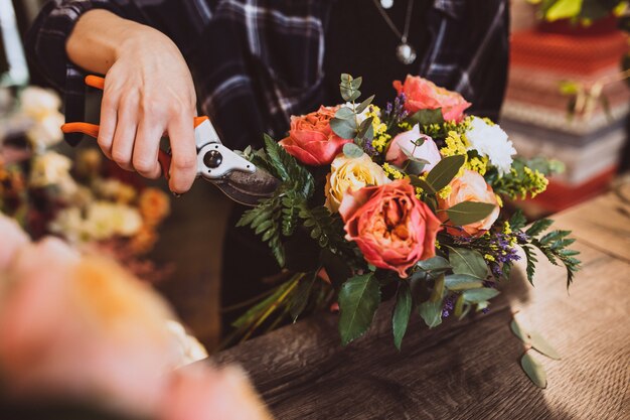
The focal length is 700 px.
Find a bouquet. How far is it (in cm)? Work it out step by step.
Pixel: (396, 211)
Edge pixels: (239, 223), (543, 189)
Size in pixels = √((543 − 239)² + (223 − 189)²) = 306 px
Physical size ≈ 27.2 cm
Distance from the camera = focal length × physical size ÷ size in pixels = 700 × 27.2 ÷ 306 = 62.2 cm
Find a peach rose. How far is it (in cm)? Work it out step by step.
Pixel: (390, 225)
Edge pixels: (345, 194), (434, 255)
Size in pixels = √((434 − 345)² + (255 − 194)²) = 108 px
Physical size ≈ 8.8 cm
Distance from the camera = focal length × physical size ÷ size in pixels = 700 × 8.8 ÷ 108 = 57.0 cm
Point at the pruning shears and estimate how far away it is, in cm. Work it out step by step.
Pixel: (208, 160)
Edge pixels: (63, 124), (275, 190)
Size in pixels = √((275 − 63)² + (190 − 124)²) = 222 px
Physical size ≈ 20.8 cm
Distance from the camera = focal length × physical size ÷ size in pixels = 700 × 20.8 ÷ 222 = 65.6 cm
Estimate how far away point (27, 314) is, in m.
0.313
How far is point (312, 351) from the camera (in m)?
0.685
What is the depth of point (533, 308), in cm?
75.2
